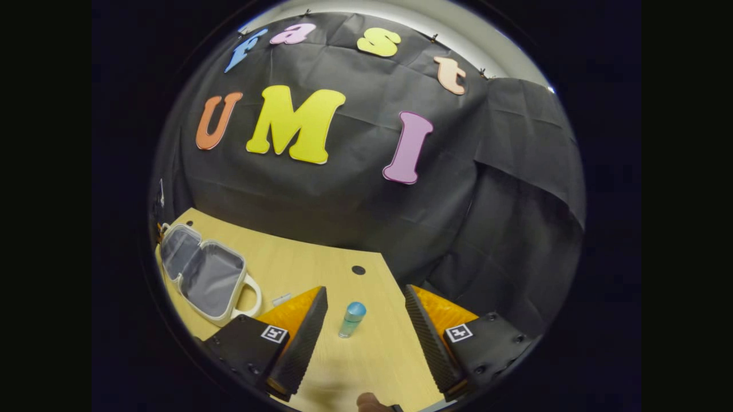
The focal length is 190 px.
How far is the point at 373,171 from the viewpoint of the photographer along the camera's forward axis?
69.2 cm

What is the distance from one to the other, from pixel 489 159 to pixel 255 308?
1.149m

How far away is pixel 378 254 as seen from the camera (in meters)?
0.894

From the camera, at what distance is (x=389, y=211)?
80.6 centimetres

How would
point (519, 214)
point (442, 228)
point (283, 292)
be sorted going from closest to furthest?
point (283, 292)
point (519, 214)
point (442, 228)

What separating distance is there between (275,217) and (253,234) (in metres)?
0.130

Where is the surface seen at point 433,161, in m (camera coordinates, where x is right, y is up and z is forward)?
(0.316, 0.313, 0.748)

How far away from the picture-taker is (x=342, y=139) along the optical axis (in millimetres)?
620

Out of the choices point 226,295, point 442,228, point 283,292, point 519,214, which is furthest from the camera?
point 442,228

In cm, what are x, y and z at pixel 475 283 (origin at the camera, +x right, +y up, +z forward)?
(58.6, -35.1, 79.9)

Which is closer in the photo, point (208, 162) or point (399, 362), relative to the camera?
point (399, 362)

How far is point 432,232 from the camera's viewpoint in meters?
0.908

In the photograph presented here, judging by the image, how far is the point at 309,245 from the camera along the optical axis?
2.588ft

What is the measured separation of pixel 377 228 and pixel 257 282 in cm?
55.0

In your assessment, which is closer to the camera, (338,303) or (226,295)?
(226,295)

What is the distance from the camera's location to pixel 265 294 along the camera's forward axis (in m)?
0.455

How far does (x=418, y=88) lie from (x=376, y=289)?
3.108 feet

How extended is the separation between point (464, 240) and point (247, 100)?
4.198 feet

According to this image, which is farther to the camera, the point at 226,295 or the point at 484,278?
the point at 484,278

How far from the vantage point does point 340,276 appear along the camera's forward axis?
65.9cm

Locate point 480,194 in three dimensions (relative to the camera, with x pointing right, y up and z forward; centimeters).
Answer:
(61.0, 17.2, 82.2)

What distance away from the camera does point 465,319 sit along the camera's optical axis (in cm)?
8.3

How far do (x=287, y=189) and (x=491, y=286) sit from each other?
1054 mm
